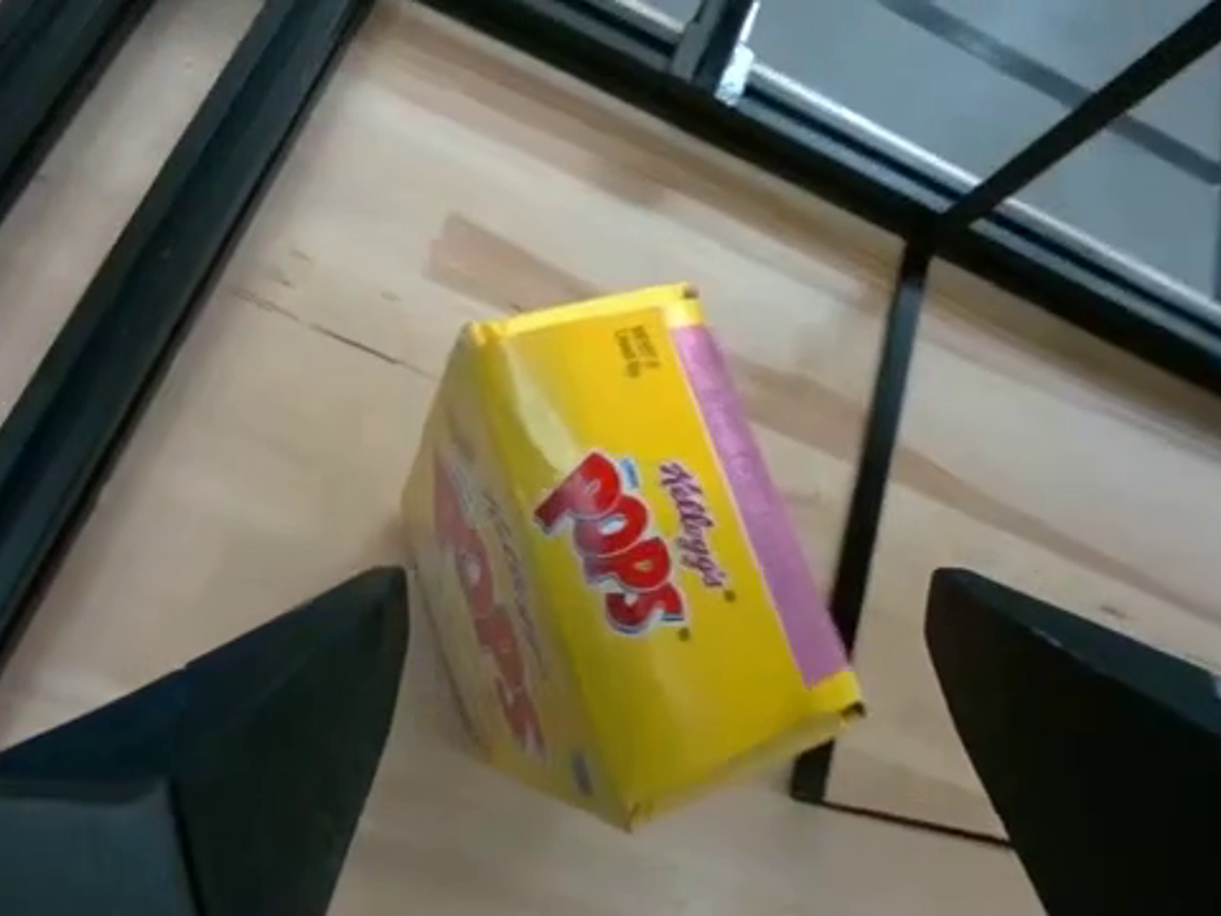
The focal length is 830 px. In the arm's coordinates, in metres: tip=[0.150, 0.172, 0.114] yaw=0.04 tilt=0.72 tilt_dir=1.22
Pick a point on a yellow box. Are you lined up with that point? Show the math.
Yellow box: pixel (637, 550)
Spot straight below the gripper: (679, 608)
Gap right in the image: about -0.005 m
Gap up in the image: about 0.007 m
Image right, in the arm's axes = (cos(yaw), sin(yaw)) = (cos(0.04), sin(0.04)) = (0.999, 0.040)
Image up, in the arm's axes = (-sin(yaw), cos(yaw)) = (-0.040, 0.999)
Move = gap right * image right + gap up * image up = -0.005 * (0.999, 0.040) + 0.007 * (-0.040, 0.999) = (-0.005, 0.007) m
New position = tip + move = (0.150, 0.172) + (-0.005, 0.007) = (0.145, 0.179) m
Length of the move = sqrt((-0.005)^2 + 0.007^2) = 0.009 m
Lined up (within 0.02 m)? 0.009 < 0.02, so yes
